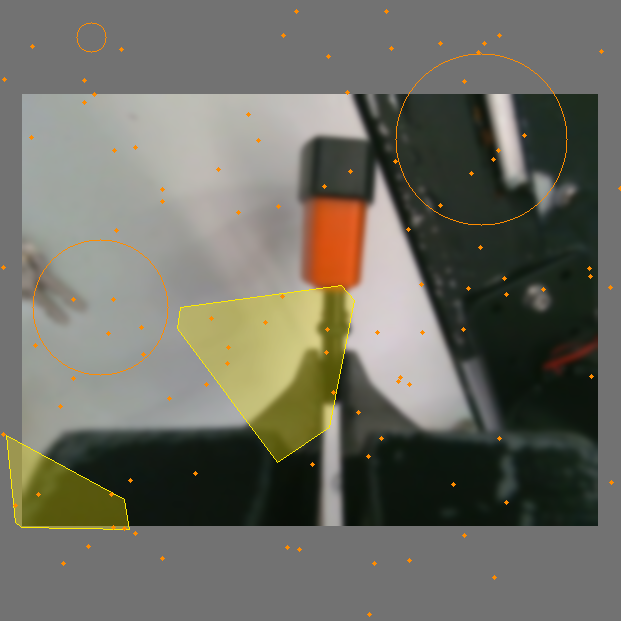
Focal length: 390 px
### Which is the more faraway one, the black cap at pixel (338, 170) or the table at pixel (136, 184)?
table

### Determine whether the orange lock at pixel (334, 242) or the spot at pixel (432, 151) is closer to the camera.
orange lock at pixel (334, 242)

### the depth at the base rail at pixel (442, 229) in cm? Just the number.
18.6

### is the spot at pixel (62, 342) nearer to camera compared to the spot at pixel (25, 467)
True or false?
True.

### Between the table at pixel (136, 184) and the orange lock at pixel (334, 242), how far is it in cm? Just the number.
10.3

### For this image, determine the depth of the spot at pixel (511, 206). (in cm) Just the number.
18.4

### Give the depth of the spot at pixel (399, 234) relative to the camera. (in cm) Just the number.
18.8

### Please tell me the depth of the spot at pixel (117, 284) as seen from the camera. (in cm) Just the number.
18.6

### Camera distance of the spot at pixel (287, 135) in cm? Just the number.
16.3

